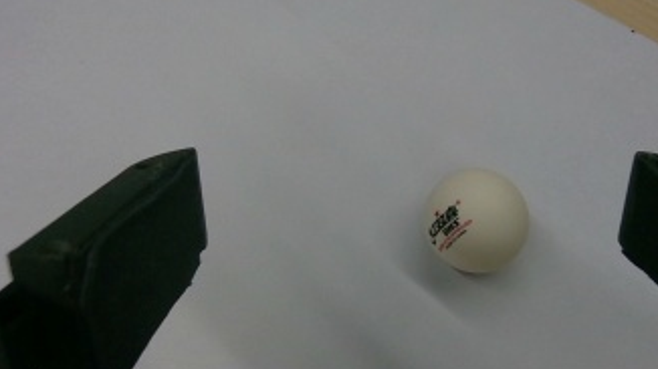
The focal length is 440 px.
Prompt: In a right-to-left scan of the image, is the white ping-pong ball met before or after the midpoint?
Response: Before.

Prompt: Suppose I mirror this picture across its horizontal axis. Would the white ping-pong ball then appear on the left or right?
Response: Right.

